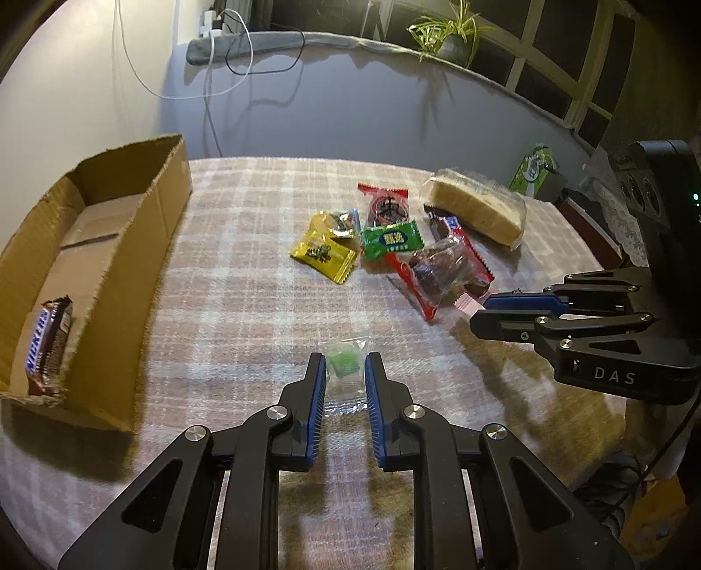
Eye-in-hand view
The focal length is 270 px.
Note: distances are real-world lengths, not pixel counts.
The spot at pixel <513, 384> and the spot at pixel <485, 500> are 13.5 centimetres apart.
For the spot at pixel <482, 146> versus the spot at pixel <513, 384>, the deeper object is the spot at pixel <482, 146>.
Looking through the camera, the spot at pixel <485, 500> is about 5.0 centimetres away.
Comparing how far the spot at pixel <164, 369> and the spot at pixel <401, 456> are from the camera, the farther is the spot at pixel <164, 369>.
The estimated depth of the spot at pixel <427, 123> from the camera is 65.3 centimetres.
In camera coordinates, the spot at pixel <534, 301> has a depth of 13.9 centimetres.
